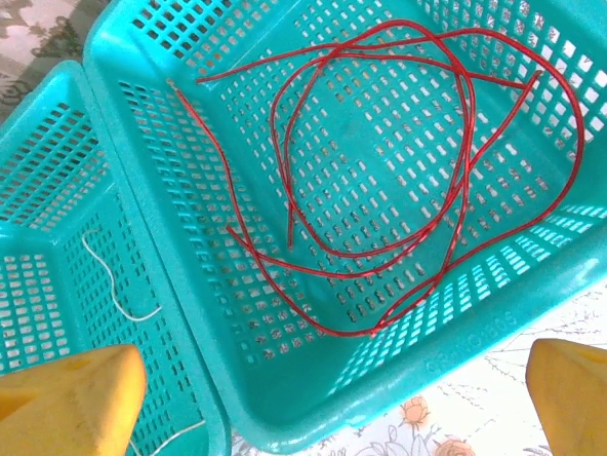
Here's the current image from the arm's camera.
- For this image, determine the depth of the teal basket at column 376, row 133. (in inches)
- About 12.4 in
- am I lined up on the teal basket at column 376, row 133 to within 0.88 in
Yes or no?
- No
